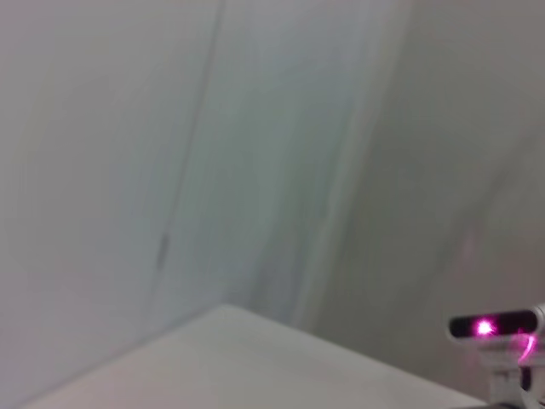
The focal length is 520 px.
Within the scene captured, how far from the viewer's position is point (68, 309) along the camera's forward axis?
1.561 feet

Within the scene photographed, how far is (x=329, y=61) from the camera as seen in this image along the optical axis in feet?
2.884

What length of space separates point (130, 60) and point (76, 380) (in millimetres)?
319

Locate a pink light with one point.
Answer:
(485, 327)

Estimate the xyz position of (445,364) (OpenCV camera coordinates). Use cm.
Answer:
(51.4, 45.4, 150.7)

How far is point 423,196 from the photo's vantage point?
1471 mm

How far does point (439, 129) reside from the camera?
1443mm

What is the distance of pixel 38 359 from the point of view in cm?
46.1

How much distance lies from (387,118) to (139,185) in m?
1.081

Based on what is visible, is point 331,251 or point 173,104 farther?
point 331,251

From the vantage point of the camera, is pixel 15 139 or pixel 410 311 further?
pixel 410 311

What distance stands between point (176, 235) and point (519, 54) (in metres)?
1.165

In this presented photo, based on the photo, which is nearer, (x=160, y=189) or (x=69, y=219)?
(x=69, y=219)

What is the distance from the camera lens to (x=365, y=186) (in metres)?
1.491

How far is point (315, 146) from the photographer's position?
3.164ft

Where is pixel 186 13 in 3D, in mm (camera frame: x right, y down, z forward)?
(-75, -181, 489)

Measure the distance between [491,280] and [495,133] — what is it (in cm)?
40.8

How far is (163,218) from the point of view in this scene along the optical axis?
570 mm
